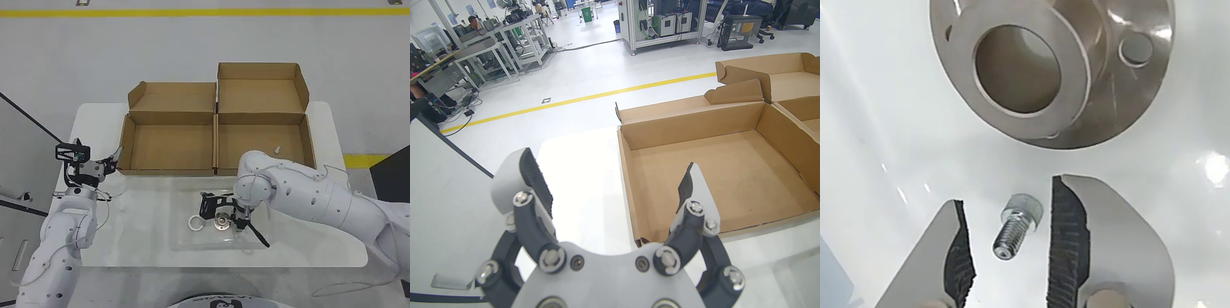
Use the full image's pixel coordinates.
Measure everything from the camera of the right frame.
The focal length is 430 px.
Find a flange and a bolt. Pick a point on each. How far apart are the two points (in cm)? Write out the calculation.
Flange: pixel (1048, 29), depth ≈ 7.7 cm
Bolt: pixel (1014, 226), depth ≈ 13.5 cm
Difference across the image ≈ 3.9 cm
Depth difference = 13.5 - 7.7 = 5.8 cm
Distance = √(difference across the image² + depth difference²) = √(3.9² + 5.8²) = 7.0 cm
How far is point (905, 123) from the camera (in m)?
0.135
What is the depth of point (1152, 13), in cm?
8.4
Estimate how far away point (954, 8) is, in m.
0.095
